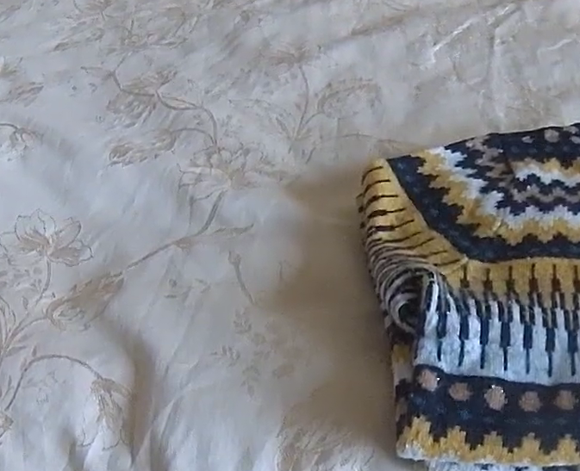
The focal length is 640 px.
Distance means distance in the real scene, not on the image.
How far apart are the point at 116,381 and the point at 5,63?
1.483ft

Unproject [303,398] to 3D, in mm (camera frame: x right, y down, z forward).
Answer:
(6, 83, 321)

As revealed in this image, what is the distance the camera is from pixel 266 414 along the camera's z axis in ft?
1.046

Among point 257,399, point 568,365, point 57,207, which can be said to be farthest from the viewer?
point 57,207

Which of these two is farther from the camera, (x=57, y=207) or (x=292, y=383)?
(x=57, y=207)

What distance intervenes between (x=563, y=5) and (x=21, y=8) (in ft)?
2.118

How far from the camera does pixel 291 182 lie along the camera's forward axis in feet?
1.497

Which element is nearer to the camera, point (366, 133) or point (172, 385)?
point (172, 385)

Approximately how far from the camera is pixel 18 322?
0.375 metres

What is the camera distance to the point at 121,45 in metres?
0.637

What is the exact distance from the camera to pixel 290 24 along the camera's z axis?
0.619 m

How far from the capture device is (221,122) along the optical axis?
20.16 inches

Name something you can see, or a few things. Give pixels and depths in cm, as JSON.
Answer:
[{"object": "folded knit sweater", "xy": [558, 311], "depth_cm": 30.1}]

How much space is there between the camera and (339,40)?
587 millimetres

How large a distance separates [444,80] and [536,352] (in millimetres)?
312

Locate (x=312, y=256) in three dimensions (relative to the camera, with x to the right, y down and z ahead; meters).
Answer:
(0.014, 0.013, 0.404)

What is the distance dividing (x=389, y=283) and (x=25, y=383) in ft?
0.706

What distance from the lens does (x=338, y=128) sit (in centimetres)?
49.6
